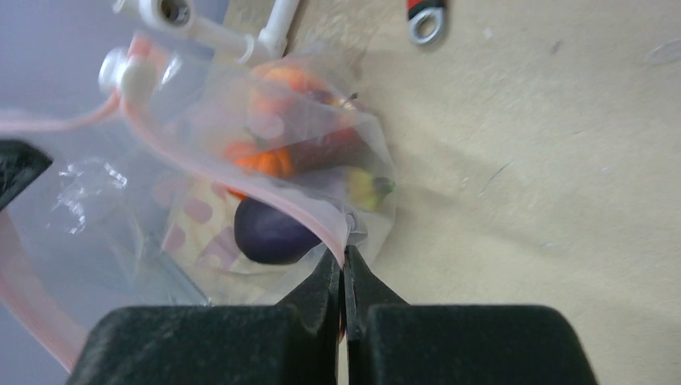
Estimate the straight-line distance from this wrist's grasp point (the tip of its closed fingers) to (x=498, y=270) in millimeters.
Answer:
152

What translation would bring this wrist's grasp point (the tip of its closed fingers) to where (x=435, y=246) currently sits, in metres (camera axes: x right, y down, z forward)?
(0.073, 0.014, 0.133)

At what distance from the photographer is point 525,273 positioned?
0.780ft

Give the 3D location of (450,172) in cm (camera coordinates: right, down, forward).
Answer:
(8.3, -2.0, 28.0)

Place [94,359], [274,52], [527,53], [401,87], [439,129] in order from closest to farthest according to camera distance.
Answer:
[94,359]
[527,53]
[439,129]
[401,87]
[274,52]

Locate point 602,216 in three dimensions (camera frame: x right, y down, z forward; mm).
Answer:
(159, 12, 214)

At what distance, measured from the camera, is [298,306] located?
8.2cm

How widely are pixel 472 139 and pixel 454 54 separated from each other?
0.251 feet

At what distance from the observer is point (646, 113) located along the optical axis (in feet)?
0.678

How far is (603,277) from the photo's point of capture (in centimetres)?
21.1

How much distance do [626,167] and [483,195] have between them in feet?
0.286

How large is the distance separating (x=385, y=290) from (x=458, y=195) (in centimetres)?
19.7

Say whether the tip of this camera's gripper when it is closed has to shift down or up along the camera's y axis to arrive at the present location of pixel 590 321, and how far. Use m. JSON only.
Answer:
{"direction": "down", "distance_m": 0.050}

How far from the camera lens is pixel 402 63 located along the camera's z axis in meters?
0.319

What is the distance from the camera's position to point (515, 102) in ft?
0.833

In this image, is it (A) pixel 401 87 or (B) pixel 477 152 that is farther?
(A) pixel 401 87

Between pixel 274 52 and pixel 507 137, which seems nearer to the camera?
pixel 507 137

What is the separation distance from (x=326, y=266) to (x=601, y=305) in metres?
0.192

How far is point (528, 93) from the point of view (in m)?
0.249

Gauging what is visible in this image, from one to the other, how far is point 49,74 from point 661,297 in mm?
638

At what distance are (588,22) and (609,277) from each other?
167mm

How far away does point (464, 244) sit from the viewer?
0.266m

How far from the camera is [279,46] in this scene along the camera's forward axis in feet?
1.342

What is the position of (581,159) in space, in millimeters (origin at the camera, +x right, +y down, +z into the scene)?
(153, -25, 224)

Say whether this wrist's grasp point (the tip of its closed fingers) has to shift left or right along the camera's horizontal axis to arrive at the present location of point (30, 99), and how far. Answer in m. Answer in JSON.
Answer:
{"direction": "left", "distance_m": 0.394}

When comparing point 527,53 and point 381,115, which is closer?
point 527,53

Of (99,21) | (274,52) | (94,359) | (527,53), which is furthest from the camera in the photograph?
(99,21)
